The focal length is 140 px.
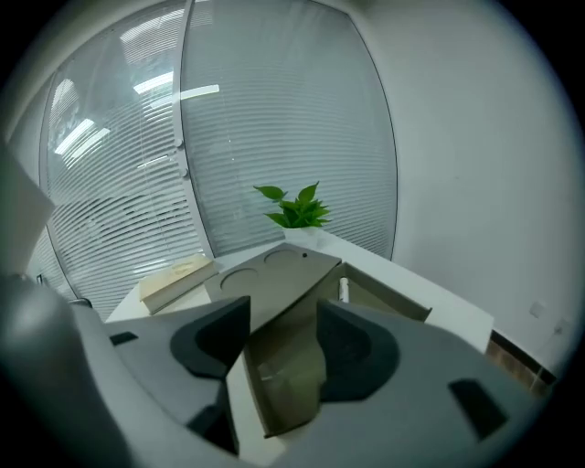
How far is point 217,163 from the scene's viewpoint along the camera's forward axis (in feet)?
1.42

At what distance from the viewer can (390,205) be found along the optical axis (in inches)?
29.59

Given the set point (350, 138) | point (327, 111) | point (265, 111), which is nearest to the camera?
point (265, 111)

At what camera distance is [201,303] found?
0.865ft

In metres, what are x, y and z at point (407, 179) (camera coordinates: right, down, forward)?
(0.709, -0.324, 0.662)

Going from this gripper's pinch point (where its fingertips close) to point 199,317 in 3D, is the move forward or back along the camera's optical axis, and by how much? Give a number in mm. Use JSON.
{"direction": "back", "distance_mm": 55}

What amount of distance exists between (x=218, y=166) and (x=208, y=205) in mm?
144

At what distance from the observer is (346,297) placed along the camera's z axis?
0.700 ft

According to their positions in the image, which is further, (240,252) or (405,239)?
(405,239)

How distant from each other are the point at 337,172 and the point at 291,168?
0.736 ft

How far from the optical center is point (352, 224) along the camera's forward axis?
68.7 centimetres

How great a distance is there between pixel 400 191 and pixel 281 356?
100.8cm

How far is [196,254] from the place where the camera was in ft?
1.43

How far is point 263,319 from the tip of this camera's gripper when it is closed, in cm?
9.0

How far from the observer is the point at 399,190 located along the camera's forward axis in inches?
28.49

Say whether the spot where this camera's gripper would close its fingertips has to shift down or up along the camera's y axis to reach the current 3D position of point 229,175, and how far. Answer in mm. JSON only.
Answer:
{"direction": "up", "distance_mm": 263}

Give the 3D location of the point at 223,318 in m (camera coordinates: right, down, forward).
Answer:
(-0.034, 0.044, 0.060)

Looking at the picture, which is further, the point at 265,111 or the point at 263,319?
the point at 265,111

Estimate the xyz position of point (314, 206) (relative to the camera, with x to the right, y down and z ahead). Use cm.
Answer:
(7.0, -7.6, 38.4)

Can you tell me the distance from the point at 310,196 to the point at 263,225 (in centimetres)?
23.2

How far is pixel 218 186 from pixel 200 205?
0.10 metres

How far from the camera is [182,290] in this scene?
0.29 meters

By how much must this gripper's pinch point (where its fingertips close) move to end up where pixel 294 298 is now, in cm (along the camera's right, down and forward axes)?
(1.4, 4.5, 8.9)

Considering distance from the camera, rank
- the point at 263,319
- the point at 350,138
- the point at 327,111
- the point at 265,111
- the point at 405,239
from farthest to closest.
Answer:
1. the point at 405,239
2. the point at 350,138
3. the point at 327,111
4. the point at 265,111
5. the point at 263,319

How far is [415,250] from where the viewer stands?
27.82 inches

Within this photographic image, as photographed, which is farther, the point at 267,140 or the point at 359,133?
the point at 359,133

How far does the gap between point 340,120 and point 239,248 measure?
2.396 feet
